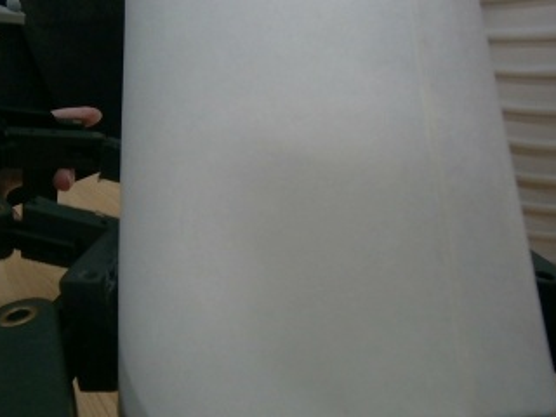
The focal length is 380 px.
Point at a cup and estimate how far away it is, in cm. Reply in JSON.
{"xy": [313, 216], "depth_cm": 5.8}
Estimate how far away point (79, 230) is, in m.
0.134
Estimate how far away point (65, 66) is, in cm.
107.4
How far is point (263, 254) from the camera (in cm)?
5.9
